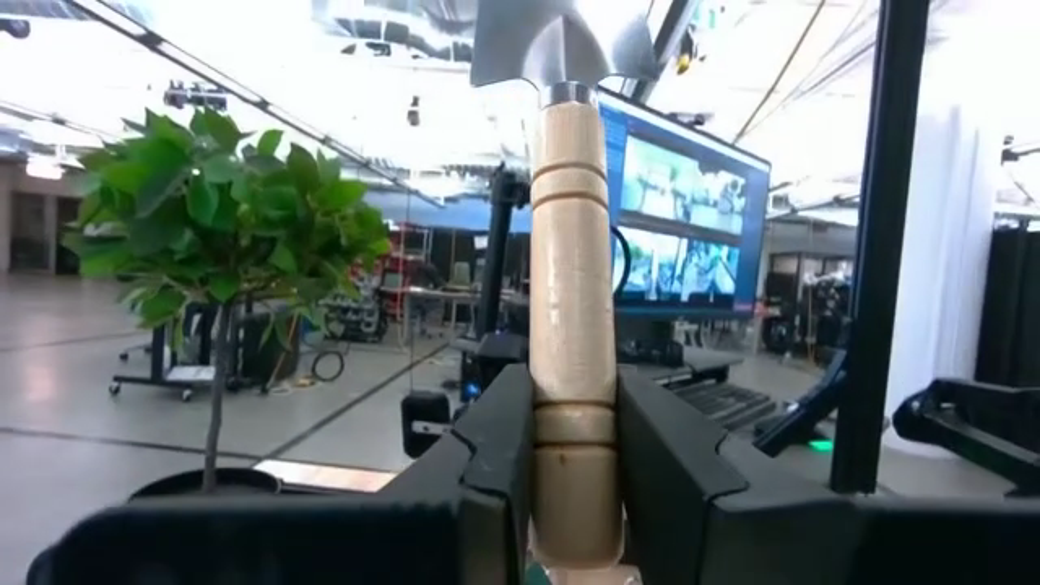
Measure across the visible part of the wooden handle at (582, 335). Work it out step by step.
Actual span ≈ 1.6 cm
Edges: (531, 337), (612, 334)
Apparent span = √((612 - 531)² + (337 - 334)²) = 81 px
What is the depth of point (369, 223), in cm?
42.9
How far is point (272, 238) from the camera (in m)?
0.38
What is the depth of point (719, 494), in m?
0.06
